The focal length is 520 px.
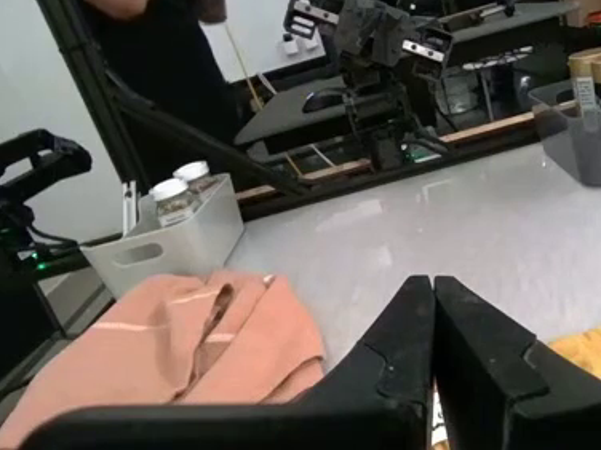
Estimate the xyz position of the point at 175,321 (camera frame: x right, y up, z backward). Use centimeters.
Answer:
(-10.3, -8.1, -46.2)

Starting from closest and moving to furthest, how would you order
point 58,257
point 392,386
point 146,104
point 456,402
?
point 392,386 → point 456,402 → point 146,104 → point 58,257

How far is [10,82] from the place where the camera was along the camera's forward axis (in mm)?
2547

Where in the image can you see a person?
(154,16)

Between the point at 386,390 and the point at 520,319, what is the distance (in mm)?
342

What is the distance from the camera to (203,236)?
0.625 metres

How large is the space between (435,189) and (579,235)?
0.808 ft

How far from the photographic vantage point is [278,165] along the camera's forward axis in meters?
0.952

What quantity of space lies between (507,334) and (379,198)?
63.7 centimetres

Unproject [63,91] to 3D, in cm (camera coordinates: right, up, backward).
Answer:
(-109.6, 63.0, -261.8)

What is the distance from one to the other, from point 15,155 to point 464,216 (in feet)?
1.651

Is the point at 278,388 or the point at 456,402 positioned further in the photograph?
the point at 278,388

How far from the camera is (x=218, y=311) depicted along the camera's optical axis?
48.5 centimetres

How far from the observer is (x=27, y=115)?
259.5 centimetres

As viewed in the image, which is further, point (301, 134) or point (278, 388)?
point (301, 134)

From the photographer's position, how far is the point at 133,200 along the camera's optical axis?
76.5 centimetres

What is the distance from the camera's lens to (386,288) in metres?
0.476

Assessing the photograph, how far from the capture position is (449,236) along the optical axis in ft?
1.718
